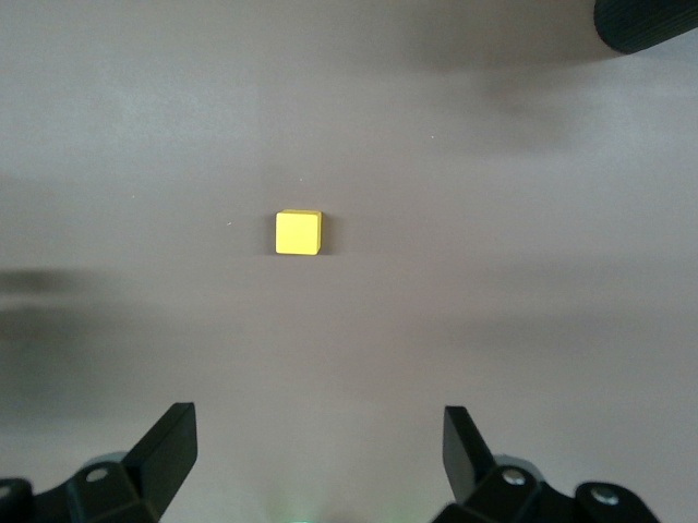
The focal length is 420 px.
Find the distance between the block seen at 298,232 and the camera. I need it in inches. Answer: Close to 20.1 inches.
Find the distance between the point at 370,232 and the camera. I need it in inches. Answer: Close to 22.0 inches.
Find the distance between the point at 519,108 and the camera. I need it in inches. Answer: Close to 20.5 inches.
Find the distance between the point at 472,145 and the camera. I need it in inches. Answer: Close to 20.9 inches.
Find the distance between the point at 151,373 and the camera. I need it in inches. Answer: Close to 24.0 inches.
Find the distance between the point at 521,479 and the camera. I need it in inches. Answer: Close to 4.1 inches.
